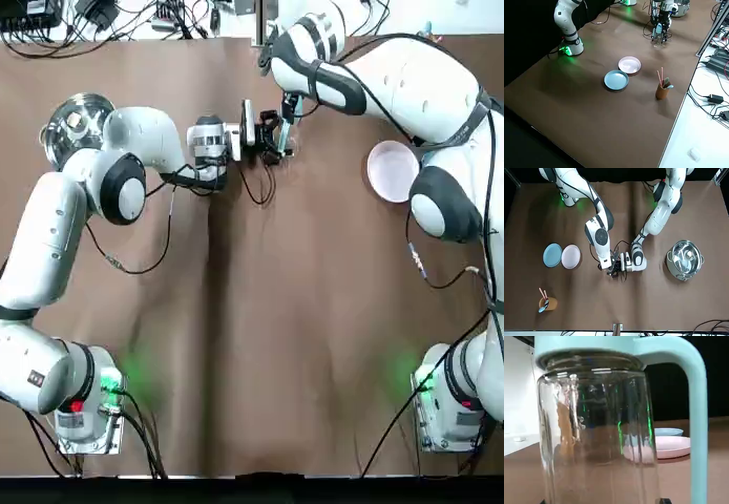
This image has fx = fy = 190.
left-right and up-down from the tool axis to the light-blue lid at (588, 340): left 1 centimeter and up 11 centimeters
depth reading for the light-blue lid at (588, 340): 9 centimeters
